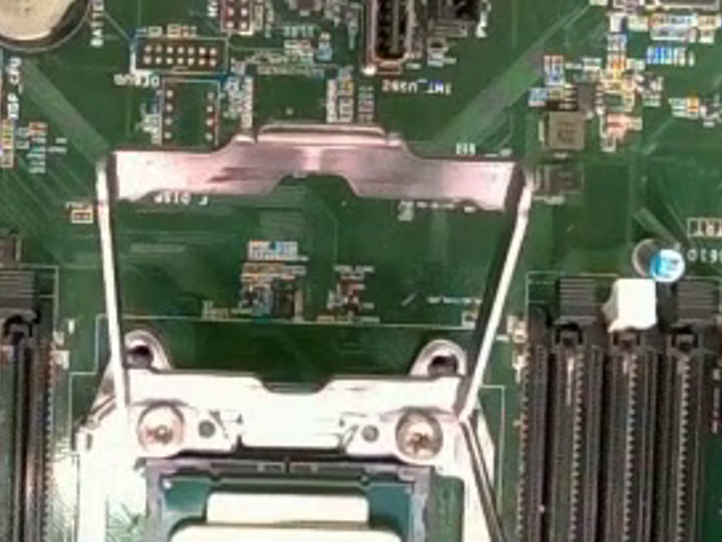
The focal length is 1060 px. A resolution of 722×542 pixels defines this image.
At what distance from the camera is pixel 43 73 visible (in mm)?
186

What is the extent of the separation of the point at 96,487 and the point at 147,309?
1.31 inches

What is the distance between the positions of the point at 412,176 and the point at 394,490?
6.9 centimetres

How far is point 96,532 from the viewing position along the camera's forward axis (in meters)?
0.19

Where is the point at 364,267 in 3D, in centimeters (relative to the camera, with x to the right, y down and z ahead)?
(0.0, -0.1, 19.6)

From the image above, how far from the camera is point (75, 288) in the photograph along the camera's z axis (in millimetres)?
190

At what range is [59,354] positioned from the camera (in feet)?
0.63

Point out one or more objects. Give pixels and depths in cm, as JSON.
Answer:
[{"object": "cpu cover", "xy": [314, 163], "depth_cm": 14.4}]

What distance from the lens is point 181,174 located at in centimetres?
14.5

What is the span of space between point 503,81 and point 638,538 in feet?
0.29

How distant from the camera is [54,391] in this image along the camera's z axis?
0.19 m

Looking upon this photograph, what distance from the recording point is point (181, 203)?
0.19m

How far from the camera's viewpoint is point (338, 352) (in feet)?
0.65

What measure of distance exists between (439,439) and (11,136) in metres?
0.10

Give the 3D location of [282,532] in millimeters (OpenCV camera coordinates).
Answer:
(-14, 46, 190)
